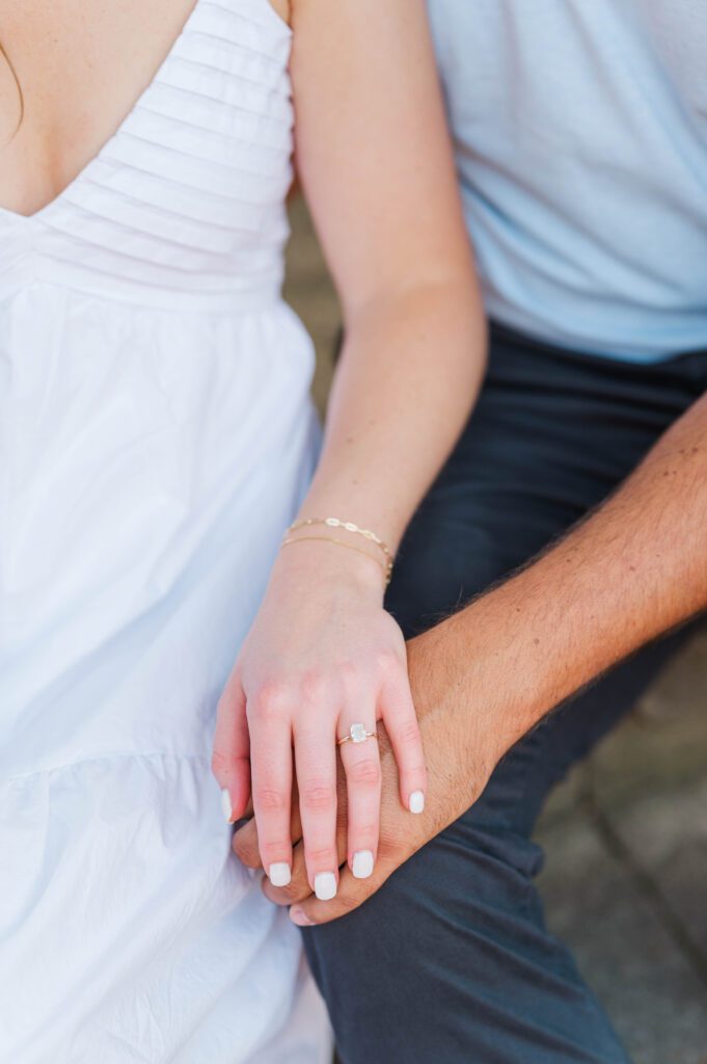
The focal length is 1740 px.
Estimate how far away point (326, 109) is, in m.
0.929
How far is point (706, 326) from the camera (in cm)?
105.3
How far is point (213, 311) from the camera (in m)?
0.965
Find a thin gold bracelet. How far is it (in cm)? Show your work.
Position in the image: (346, 546)
Opposite edges: (282, 539), (391, 567)
Apparent size = sqrt((391 - 282)^2 + (567 - 539)^2) = 113 px
Actual size: about 5.8 cm
Depth = focal length * actual size / apparent size = 1740 * 5.8 / 113 = 89.3 cm
